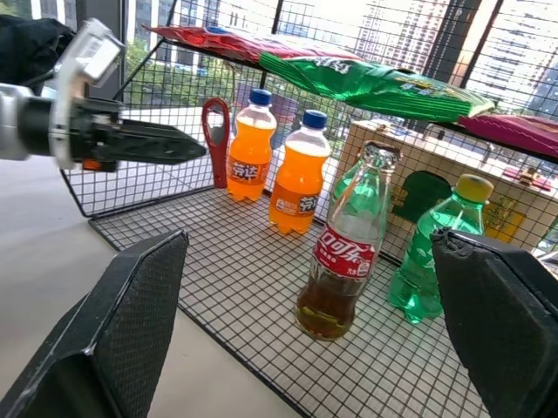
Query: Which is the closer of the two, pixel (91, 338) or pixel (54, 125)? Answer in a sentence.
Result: Between pixel (91, 338) and pixel (54, 125), the lens is nearest to pixel (91, 338).
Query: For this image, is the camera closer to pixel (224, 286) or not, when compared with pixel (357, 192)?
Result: no
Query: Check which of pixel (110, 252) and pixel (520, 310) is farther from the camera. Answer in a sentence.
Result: Of the pair pixel (110, 252) and pixel (520, 310), the one farther out is pixel (110, 252).
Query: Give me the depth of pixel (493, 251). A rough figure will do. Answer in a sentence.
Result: From the viewpoint of this photo, pixel (493, 251) is 8 cm away.
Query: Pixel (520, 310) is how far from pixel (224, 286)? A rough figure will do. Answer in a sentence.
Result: Taking depth into account, pixel (224, 286) and pixel (520, 310) are 31 cm apart.
